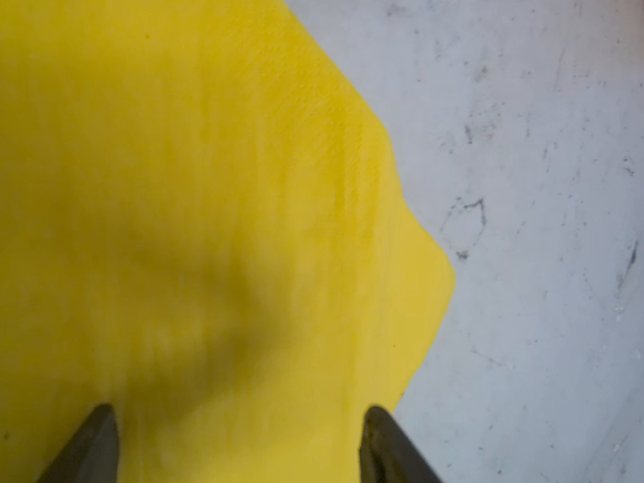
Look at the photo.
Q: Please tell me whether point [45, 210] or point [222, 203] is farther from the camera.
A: point [222, 203]
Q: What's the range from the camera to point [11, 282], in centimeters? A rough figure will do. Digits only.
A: 8
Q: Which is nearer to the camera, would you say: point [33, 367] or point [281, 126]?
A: point [33, 367]
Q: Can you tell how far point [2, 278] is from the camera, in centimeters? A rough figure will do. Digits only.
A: 8
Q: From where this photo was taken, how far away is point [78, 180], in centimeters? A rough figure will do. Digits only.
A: 8
